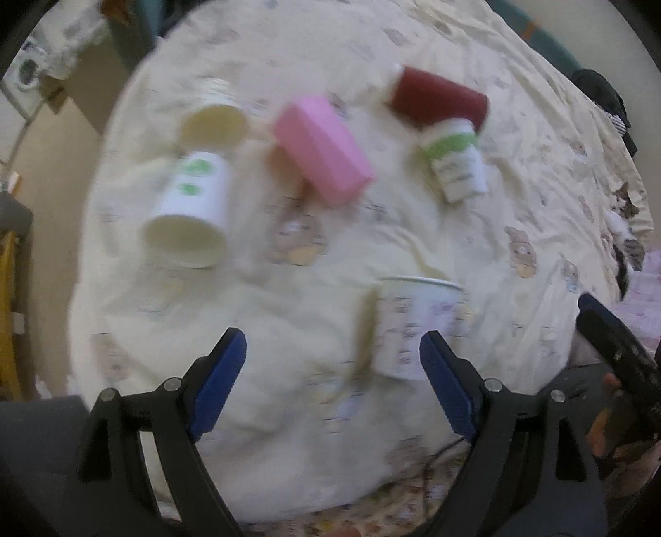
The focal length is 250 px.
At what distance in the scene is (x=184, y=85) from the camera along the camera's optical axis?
0.203m

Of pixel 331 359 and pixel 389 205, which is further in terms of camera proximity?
pixel 389 205

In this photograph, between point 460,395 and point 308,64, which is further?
point 308,64

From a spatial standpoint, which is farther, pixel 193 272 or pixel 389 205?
pixel 389 205

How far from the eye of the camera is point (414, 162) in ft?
0.881

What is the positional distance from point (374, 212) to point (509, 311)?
19.7cm

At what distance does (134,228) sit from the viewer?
0.548ft

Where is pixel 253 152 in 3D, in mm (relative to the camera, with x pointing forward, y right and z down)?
(235, -81, -116)

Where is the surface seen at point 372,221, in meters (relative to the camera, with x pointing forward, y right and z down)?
(0.246, 0.039, -0.043)

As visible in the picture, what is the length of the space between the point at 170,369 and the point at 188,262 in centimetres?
9.1

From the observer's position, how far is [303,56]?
11.12 inches

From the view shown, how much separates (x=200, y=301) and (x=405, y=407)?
20.1 cm

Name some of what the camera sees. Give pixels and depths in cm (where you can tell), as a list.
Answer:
- white patterned paper cup (413,326)
- cream bedspread (289,331): 18.9 cm

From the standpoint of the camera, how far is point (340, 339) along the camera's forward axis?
0.626 ft

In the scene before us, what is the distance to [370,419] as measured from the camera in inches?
7.43

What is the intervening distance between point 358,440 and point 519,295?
247 millimetres

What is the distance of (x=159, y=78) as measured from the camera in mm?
190

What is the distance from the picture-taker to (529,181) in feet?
0.985
